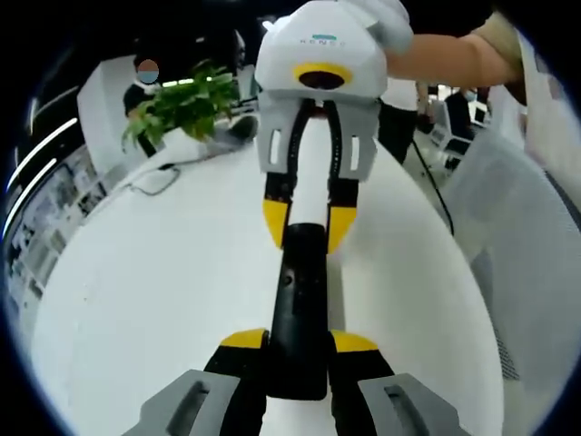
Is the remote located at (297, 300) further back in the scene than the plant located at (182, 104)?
no
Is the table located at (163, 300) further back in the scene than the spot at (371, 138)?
yes
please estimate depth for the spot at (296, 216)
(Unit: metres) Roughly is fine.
around 0.26 metres
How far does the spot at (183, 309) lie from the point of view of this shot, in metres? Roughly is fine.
around 0.17 metres
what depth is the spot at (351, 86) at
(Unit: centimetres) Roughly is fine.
around 9 centimetres
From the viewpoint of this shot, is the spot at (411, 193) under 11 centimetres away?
no
